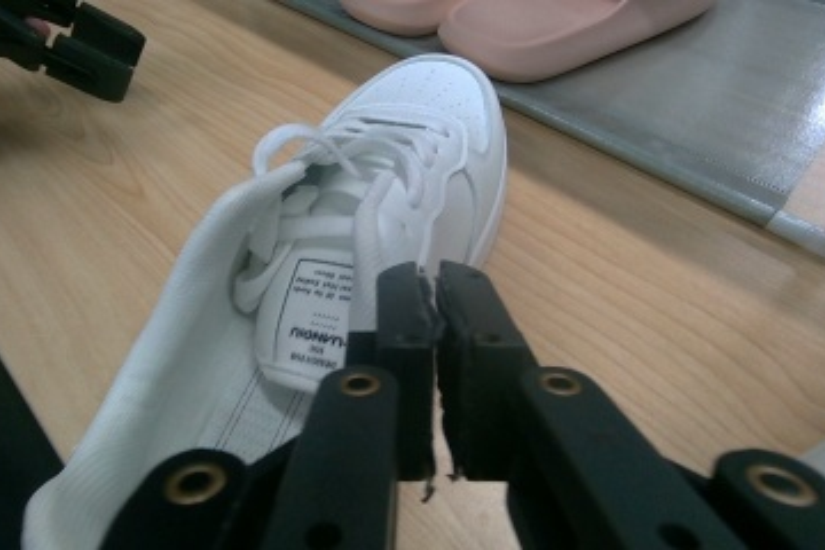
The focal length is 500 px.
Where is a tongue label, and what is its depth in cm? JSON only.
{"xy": [310, 338], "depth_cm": 16.7}
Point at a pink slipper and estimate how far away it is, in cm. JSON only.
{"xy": [528, 40], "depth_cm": 30.9}
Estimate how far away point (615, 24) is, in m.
0.320
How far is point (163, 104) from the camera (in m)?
0.339
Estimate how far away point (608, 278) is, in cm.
23.9
